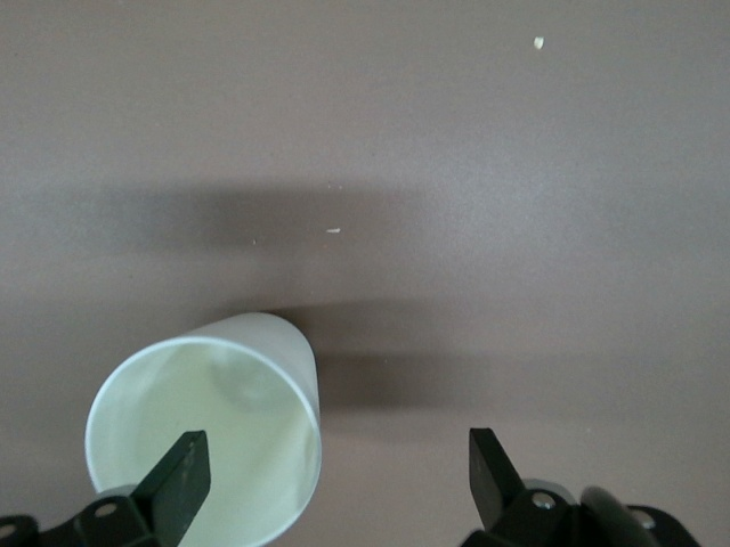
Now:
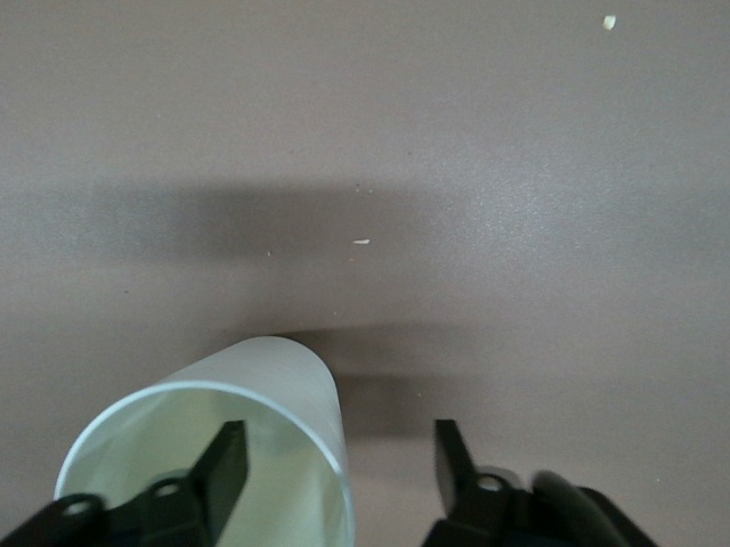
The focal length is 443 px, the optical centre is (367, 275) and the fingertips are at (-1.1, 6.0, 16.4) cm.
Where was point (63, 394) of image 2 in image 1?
[77, 366]
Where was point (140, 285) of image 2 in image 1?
[143, 271]
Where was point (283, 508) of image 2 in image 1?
[271, 454]
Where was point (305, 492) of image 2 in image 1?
[290, 442]
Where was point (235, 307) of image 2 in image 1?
[225, 288]
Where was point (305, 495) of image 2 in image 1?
[290, 444]
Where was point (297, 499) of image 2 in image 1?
[284, 444]
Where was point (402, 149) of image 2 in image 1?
[366, 151]
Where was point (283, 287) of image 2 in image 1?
[267, 270]
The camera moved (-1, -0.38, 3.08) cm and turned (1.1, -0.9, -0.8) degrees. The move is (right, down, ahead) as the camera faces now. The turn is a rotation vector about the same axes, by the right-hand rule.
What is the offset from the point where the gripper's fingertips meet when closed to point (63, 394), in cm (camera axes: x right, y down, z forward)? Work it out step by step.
In image 1: (77, 366)
Lens distortion: small
Corrected for the turn = (77, 366) rotated by (-1.1, 0.9, 0.8) degrees = (84, 370)
Disparity in y = 370 - 394 = -24 px
Pixels from centre = 370 - 275 = 95 px
Depth = (focal length * move down - pixels from centre * move ahead) / disparity = (443 * (-0.38) - 95 * 3.08) / (-24) = (-168.34 - 292.6) / (-24) = -460.94 / (-24) = 19.2 cm
Right of the camera: about -13.4 cm
Down from the camera: about 5.3 cm
From the fingertips = (right, down, depth) - fingertips = (-13.4, 5.3, 19.2) - (-1.1, 6.0, 16.4) = (-12.3, -0.7, 2.8) cm
Between the fingers? no
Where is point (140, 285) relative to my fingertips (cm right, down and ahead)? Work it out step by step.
In image 1: (143, 271)
Lens distortion: small
Corrected for the turn = (143, 271) rotated by (-1.1, 0.9, 0.8) degrees = (152, 276)
Disparity in x = 152 - 140 = 12 px
Pixels from centre = 152 - 367 = -215 px
Depth = (focal length * move right - pixels from centre * move ahead) / disparity = (443 * (-1) - (-215) * 3.08) / 12 = (-443 - (-662.2)) / 12 = 219.2 / 12 = 18.3 cm
Right of the camera = (x - centre x) * depth / focal length = (140 - 367) * 18.3 / 443 = -9.4 cm
Down from the camera = (y - centre y) * depth / focal length = (285 - 275) * 18.3 / 443 = 0.4 cm
From the fingertips = (right, down, depth) - fingertips = (-9.4, 0.4, 18.3) - (-1.1, 6.0, 16.4) = (-8.3, -5.6, 1.9) cm
Between the fingers? no
